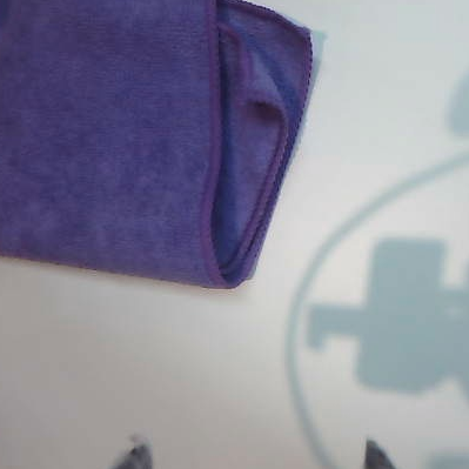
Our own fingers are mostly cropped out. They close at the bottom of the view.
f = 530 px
Give me the side offset to the cloth at (92, 121), measured from the fingertips. Measure in cm.
Answer: 9.8cm left
How much farther forward along the tool axis is the cloth at (92, 121) than the fingertips (cm)?
Answer: About 18.2cm
